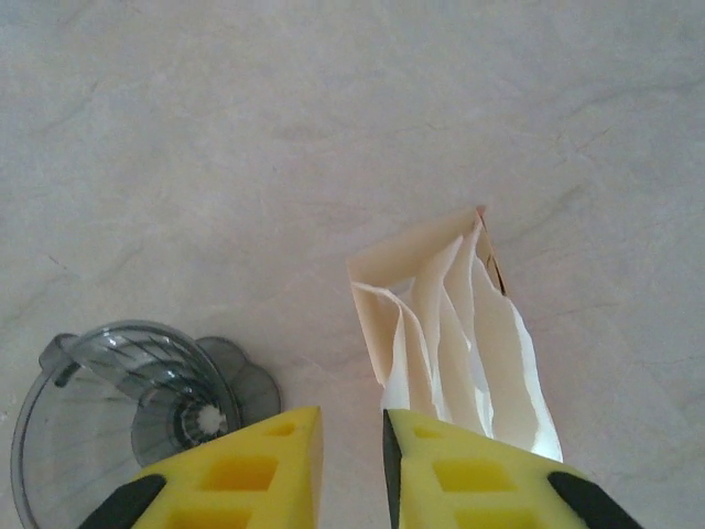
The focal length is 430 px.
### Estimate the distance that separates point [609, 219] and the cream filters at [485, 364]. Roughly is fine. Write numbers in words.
sixteen centimetres

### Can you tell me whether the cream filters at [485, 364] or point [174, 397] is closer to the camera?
the cream filters at [485, 364]

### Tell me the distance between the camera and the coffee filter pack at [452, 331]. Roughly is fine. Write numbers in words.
fourteen centimetres

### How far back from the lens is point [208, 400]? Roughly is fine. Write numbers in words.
twenty-five centimetres

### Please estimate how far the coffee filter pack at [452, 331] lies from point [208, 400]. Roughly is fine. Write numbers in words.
seventeen centimetres

